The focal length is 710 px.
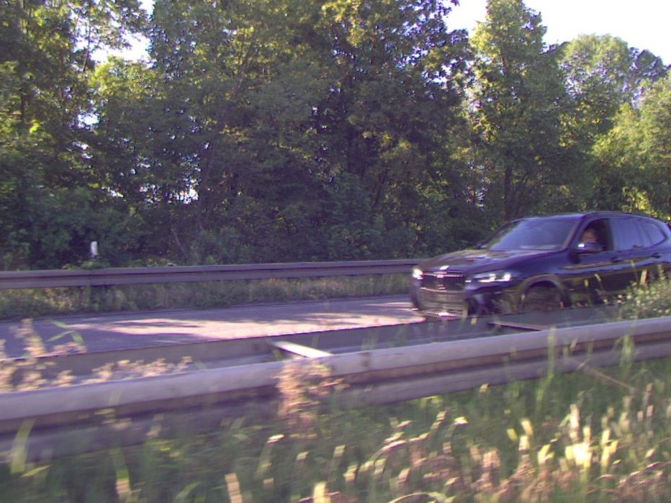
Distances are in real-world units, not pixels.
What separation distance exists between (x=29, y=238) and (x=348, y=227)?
8674mm

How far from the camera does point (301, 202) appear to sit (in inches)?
848

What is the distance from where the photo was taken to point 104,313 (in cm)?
1216

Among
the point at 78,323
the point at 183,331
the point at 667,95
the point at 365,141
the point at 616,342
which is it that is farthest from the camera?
the point at 667,95

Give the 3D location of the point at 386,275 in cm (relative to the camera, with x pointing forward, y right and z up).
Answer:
(1717, 116, -51)

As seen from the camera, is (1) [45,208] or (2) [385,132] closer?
(1) [45,208]

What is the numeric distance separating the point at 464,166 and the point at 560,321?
58934 mm

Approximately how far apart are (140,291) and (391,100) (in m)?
11.2

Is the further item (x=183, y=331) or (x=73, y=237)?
(x=73, y=237)

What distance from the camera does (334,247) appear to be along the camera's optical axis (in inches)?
785

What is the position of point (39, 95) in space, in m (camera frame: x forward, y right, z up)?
(36.79, -16.23, 8.21)

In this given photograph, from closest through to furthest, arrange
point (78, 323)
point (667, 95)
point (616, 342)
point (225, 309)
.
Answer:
point (616, 342) → point (78, 323) → point (225, 309) → point (667, 95)

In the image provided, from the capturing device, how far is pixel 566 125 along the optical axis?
24.6 m

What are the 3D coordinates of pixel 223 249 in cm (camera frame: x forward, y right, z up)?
(1842, -296, 5)

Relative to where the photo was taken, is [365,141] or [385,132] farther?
[365,141]

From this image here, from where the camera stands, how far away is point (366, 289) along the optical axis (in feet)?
53.4

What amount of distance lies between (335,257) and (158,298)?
4505mm

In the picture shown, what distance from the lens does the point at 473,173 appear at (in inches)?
2380

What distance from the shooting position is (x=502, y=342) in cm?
467

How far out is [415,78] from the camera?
21550 millimetres

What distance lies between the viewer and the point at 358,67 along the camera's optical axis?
84.3 feet

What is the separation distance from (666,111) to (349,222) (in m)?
43.6

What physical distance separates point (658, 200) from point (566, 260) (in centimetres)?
4858
